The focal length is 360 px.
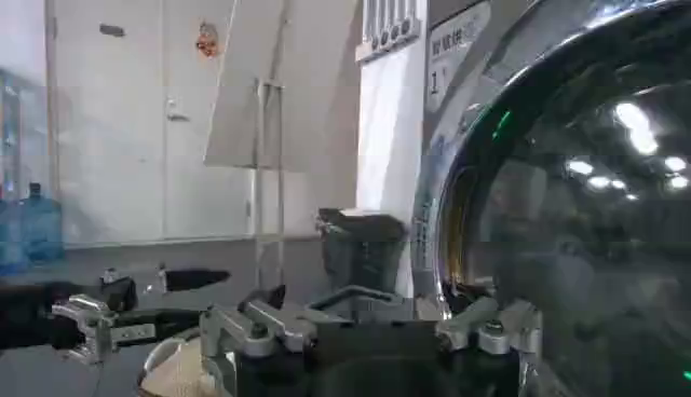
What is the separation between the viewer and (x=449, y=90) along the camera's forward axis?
52.0cm

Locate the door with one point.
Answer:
[583,217]
